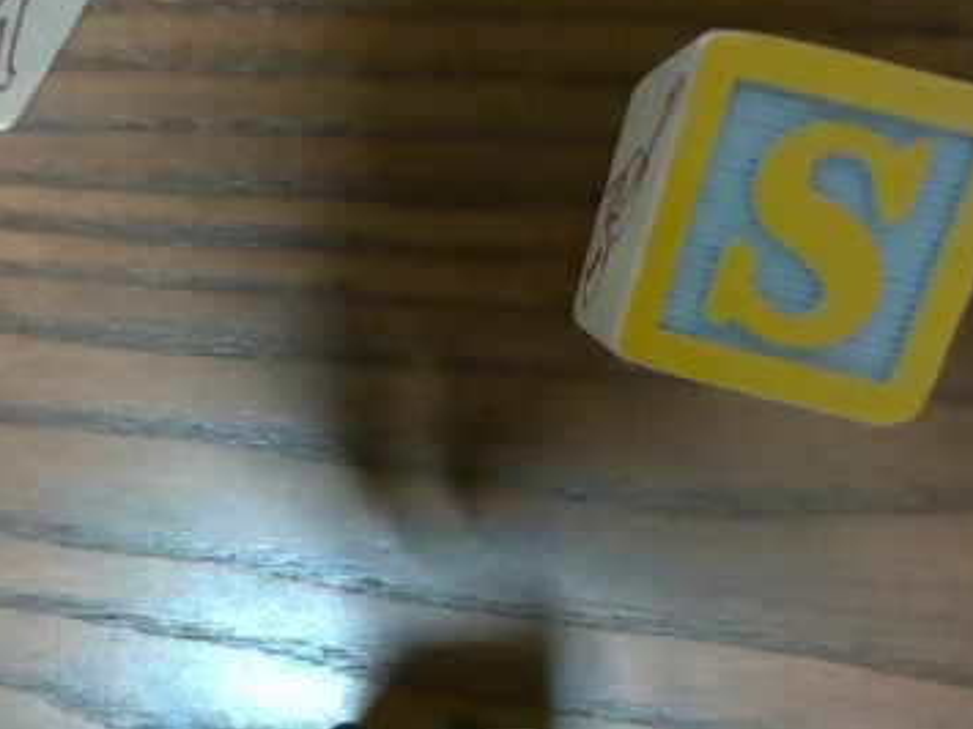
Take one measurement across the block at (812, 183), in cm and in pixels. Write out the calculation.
Actual size ≈ 3.0 cm
Edge pixels: (759, 395), (845, 52)
Size in pixels = √((845 - 759)² + (395 - 52)²) = 354 px
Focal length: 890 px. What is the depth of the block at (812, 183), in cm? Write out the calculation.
Distance from the camera = focal length × actual size / size in pixels = 890 × 3.0 / 354 = 7.5 cm
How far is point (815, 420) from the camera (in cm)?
11.3
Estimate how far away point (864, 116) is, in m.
0.08
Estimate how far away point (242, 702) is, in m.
0.13
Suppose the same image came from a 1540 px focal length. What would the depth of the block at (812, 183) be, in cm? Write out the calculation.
Distance from the camera = focal length × actual size / size in pixels = 1540 × 3.0 / 354 = 13.1 cm
